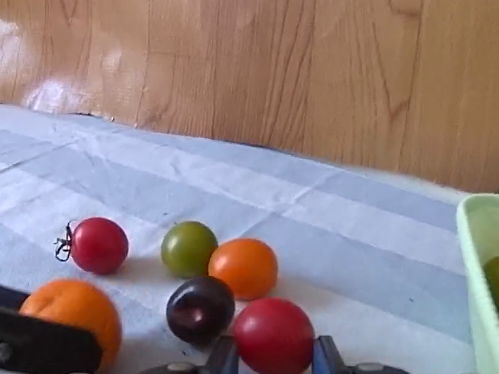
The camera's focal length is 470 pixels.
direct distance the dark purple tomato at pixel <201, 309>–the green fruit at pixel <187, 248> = 52 mm
